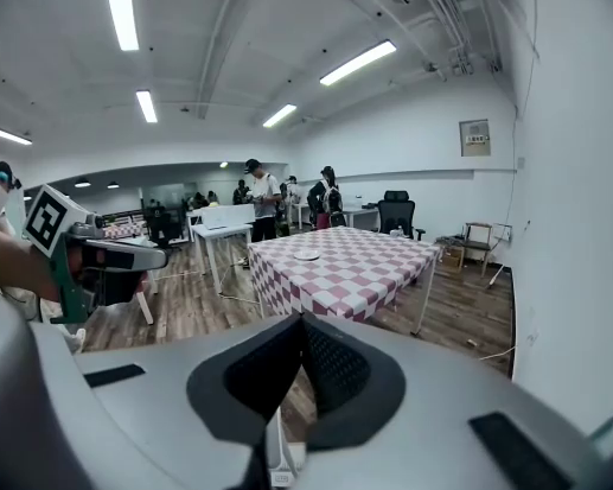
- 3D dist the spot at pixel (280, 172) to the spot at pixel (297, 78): 330 cm
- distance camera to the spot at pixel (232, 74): 228 cm
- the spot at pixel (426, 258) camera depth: 91 cm
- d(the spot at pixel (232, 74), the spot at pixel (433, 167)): 395 cm
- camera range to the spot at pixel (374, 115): 299 cm
